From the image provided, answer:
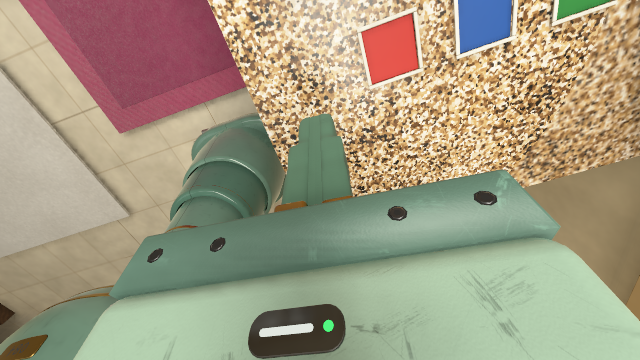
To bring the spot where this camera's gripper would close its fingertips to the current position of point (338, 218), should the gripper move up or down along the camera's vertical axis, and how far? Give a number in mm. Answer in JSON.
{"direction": "down", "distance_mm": 42}

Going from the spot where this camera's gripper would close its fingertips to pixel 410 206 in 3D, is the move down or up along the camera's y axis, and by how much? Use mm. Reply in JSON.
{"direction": "down", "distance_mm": 39}

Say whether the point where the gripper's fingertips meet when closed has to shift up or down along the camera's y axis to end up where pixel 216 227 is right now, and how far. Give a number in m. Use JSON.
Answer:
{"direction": "down", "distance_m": 0.047}

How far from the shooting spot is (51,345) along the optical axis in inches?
10.76

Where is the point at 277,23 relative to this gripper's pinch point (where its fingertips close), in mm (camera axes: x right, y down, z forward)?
(-52, -163, 144)

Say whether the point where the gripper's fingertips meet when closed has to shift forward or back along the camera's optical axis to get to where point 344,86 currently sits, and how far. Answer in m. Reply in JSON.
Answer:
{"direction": "forward", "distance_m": 0.181}

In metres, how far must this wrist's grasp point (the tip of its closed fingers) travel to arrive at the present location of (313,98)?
0.206

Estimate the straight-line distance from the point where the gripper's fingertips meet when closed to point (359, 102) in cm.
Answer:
21.7

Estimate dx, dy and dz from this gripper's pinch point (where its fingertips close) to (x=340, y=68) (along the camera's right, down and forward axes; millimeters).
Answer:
(29, -120, 170)

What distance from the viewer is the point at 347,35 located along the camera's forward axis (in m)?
0.302

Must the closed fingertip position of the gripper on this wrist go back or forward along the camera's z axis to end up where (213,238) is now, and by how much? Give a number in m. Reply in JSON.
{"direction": "back", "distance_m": 0.080}

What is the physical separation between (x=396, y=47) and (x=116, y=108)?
55.33 inches

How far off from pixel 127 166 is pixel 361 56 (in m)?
1.537

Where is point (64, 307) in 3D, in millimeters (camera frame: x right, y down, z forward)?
(-344, 172, 316)

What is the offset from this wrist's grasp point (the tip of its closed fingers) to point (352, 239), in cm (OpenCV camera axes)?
(0.9, 4.6, -9.2)

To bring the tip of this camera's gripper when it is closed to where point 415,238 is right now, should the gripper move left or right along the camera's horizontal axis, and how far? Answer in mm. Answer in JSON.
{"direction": "right", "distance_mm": 22}

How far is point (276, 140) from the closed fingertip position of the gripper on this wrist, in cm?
22.7

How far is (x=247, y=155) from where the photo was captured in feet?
2.662

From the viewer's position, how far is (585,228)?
0.584 meters

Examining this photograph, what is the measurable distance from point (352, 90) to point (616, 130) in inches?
17.06
